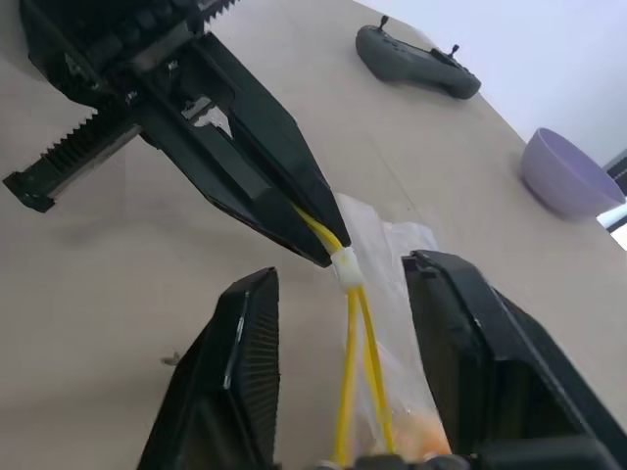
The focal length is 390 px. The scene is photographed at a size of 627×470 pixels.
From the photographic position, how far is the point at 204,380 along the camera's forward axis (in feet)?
0.201

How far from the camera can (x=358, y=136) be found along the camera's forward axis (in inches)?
13.03

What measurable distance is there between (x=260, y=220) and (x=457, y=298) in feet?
0.193

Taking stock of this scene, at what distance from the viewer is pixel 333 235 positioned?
0.114 metres

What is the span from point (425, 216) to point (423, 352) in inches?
8.97

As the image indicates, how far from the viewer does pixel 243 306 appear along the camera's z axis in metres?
0.075

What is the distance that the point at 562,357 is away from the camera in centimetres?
6.1

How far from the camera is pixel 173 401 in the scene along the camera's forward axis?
61mm

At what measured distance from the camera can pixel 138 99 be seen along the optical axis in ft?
0.371

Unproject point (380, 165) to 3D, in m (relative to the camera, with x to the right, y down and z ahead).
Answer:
(0.058, -0.057, 0.317)

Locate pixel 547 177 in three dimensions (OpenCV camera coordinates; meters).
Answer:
(0.271, -0.067, 0.439)

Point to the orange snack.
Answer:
(426, 446)

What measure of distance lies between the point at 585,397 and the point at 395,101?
412mm

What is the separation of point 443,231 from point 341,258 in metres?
0.204

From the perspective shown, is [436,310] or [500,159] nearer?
[436,310]

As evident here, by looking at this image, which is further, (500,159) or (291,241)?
(500,159)

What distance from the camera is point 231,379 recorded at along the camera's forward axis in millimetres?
61

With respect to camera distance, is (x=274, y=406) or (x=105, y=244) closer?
(x=274, y=406)
